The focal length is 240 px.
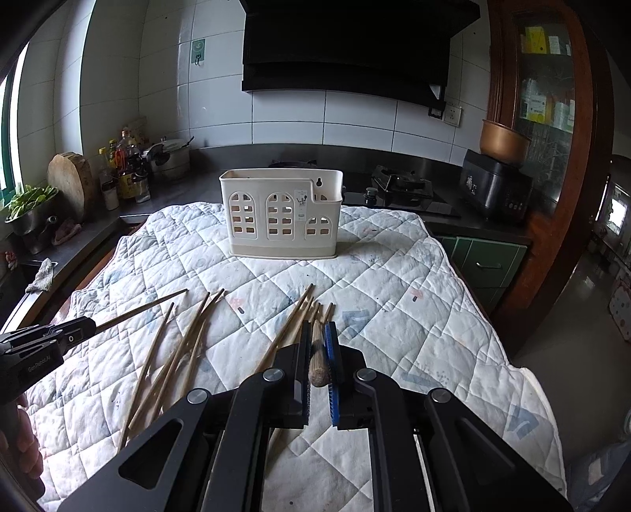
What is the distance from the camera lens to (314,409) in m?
0.213

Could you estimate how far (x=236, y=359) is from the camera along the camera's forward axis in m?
0.253

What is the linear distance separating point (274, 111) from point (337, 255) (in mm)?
868

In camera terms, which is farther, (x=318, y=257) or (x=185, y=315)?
(x=318, y=257)

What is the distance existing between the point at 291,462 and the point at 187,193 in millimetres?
881

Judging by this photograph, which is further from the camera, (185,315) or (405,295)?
(405,295)

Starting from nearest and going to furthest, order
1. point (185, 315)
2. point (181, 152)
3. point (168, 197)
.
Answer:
point (185, 315)
point (168, 197)
point (181, 152)

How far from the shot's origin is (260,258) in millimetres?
420

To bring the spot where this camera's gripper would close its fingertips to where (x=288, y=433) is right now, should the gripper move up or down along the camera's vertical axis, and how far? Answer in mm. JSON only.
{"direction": "down", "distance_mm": 119}

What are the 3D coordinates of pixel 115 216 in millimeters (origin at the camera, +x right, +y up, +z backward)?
(-711, 185, -636)

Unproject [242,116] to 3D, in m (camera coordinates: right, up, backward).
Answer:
(-0.332, 0.704, -0.928)

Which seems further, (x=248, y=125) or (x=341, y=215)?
(x=248, y=125)

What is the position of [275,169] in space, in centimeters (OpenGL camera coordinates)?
(-6.6, 16.9, -38.8)

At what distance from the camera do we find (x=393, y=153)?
39.85 inches

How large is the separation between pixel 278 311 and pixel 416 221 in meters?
0.440

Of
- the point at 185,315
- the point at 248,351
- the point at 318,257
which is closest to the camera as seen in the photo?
the point at 248,351

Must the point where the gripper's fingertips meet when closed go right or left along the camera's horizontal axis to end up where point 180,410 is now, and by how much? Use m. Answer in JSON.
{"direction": "left", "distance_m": 0.040}

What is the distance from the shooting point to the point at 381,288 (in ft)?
1.212

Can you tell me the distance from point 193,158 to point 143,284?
0.925 meters

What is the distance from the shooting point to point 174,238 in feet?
1.544

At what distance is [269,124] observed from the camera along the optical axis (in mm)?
959

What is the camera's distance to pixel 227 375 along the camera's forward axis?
0.769 ft

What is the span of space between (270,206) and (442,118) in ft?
3.533

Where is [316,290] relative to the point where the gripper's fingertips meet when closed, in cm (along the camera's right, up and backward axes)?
(0.2, 0.4, -23.2)

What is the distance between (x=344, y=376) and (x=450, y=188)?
3.990 feet

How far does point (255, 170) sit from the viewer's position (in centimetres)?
38.6

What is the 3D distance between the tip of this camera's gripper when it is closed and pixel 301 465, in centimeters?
14.4
